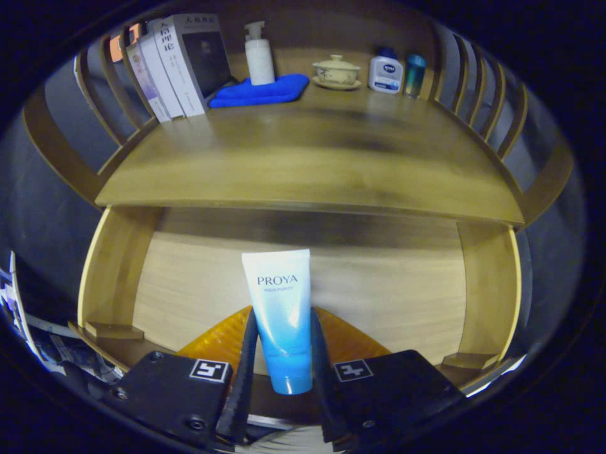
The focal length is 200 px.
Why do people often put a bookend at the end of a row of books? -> It keeps the books upright so they don't tip over.
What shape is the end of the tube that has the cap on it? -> Round, like a short cylinder
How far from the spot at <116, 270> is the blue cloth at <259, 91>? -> Approximately 358 millimetres.
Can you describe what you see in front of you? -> I'm looking at a wooden shelf unit with books, a pump bottle, a folded blue cloth, a lidded cup on a saucer and two other containers on top. Closer to me, a white and blue PROYA tube is held between the gripper's fingers, in front of an empty compartment.
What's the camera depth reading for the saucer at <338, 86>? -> Approximately 256 millimetres.
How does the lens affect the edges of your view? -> Curved fisheye distortion with dark corners
